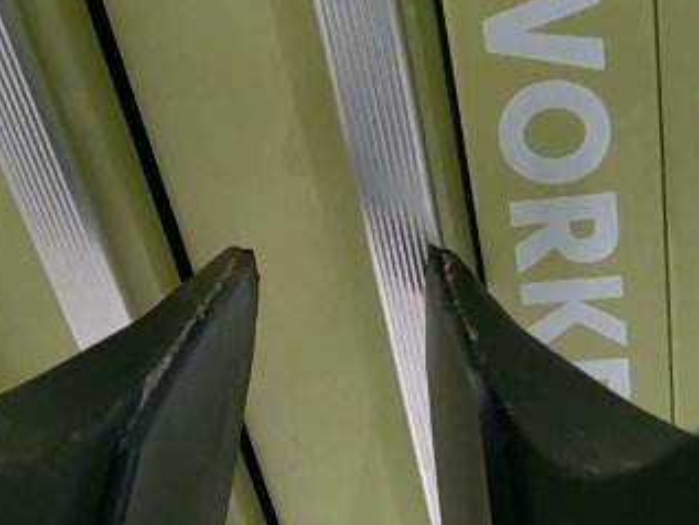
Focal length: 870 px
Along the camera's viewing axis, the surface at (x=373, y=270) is fifteen centimetres out.
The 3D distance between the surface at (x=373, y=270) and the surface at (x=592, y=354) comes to four centimetres.
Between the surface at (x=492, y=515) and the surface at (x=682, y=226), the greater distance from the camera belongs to the surface at (x=682, y=226).
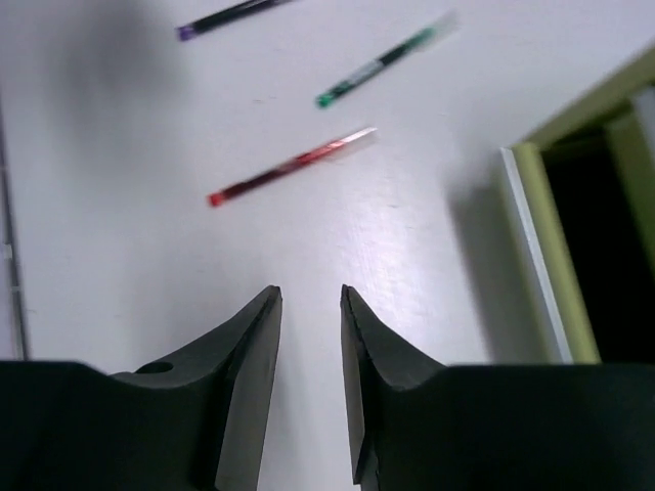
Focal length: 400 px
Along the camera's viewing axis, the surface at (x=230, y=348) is nine centimetres out.
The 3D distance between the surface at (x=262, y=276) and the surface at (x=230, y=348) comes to twenty-two centimetres.
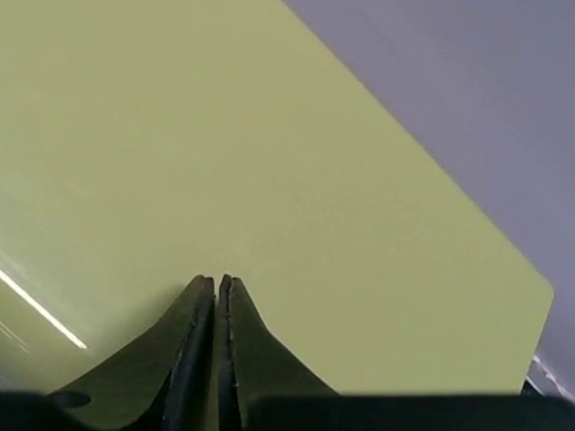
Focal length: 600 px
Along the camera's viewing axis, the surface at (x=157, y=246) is fifteen centimetres out.
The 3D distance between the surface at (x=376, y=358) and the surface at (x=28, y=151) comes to eleven centimetres.
